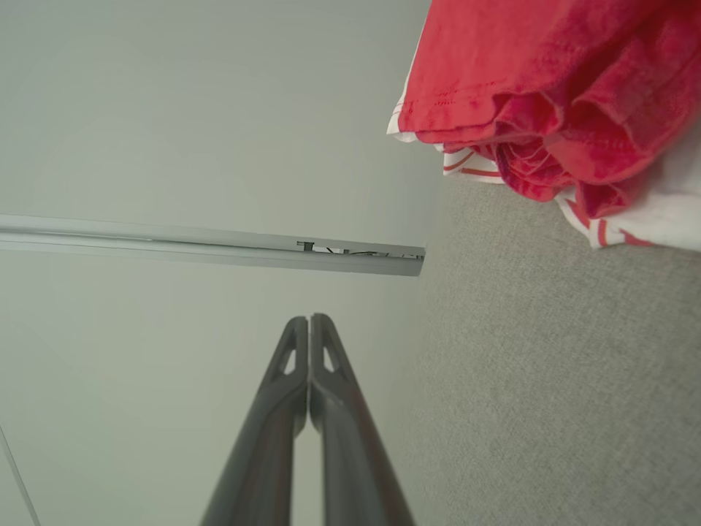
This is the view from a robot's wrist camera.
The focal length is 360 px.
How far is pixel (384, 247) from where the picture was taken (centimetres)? 74.9 centimetres
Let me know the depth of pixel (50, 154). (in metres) 0.600 metres
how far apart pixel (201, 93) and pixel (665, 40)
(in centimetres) 63.2 centimetres
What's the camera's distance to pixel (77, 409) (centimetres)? 77.8 centimetres
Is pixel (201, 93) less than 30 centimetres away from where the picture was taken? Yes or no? no
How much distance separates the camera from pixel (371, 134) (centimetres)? 67.0 centimetres
